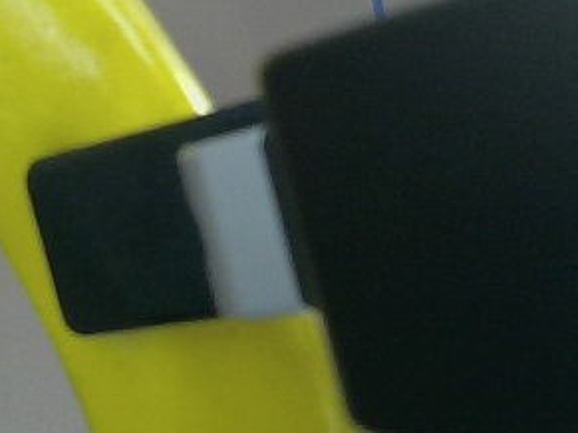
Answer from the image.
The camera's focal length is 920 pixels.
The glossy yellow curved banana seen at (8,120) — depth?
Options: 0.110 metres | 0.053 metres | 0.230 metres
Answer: 0.110 metres
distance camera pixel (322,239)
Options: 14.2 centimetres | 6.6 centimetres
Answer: 6.6 centimetres
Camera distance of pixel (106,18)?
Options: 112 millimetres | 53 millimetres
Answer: 112 millimetres
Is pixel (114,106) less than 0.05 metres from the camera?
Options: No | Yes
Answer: No
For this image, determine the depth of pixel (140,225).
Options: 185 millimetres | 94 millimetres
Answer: 94 millimetres
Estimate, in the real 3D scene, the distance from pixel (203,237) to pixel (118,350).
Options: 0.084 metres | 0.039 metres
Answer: 0.039 metres
